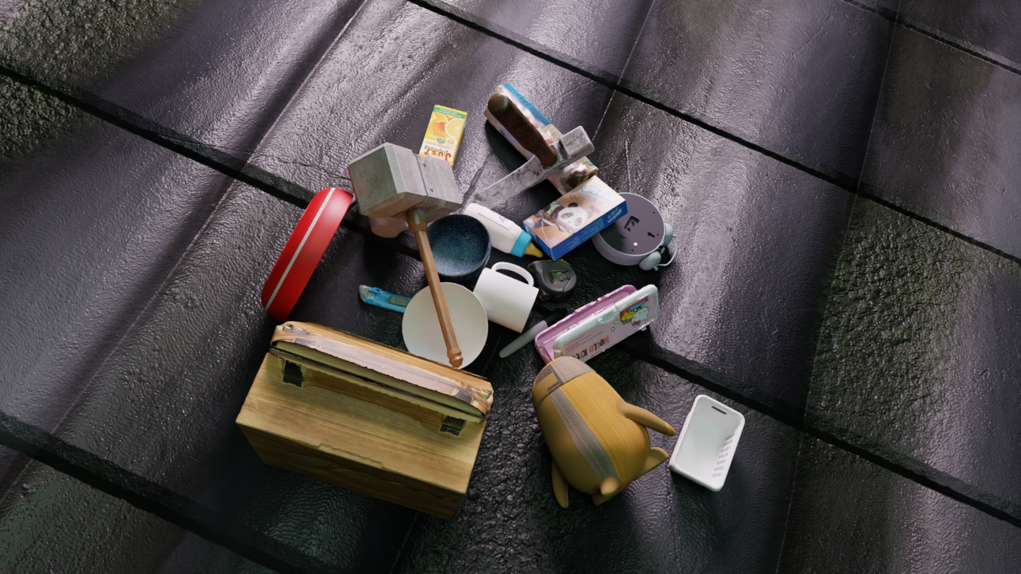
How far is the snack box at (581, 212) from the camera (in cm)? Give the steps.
Edges: (538, 245), (618, 193)
Actual size across the line of sight ≈ 15.8 cm
Size in the image = √((618 - 538)² + (245 - 193)²) = 95 px
Focal length ≈ 730 px
Depth = focal length · actual size / size in the image = 730 · 15.8 / 95 = 121.4 cm
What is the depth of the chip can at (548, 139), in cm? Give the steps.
Edges: (491, 94), (582, 183)
Actual size across the line of sight ≈ 22.2 cm
Size in the image = √((582 - 491)² + (183 - 94)²) = 127 px
Depth = focal length · actual size / size in the image = 730 · 22.2 / 127 = 127.6 cm
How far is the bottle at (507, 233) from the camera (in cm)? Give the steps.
Edges: (462, 211), (543, 255)
Actual size across the line of sight ≈ 15.1 cm
Size in the image = √((543 - 462)² + (255 - 211)²) = 92 px
Depth = focal length · actual size / size in the image = 730 · 15.1 / 92 = 119.8 cm
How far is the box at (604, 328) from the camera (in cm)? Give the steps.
Edges: (542, 357), (658, 292)
Actual size across the line of sight ≈ 20.7 cm
Size in the image = √((658 - 542)² + (357 - 292)²) = 133 px
Depth = focal length · actual size / size in the image = 730 · 20.7 / 133 = 113.6 cm
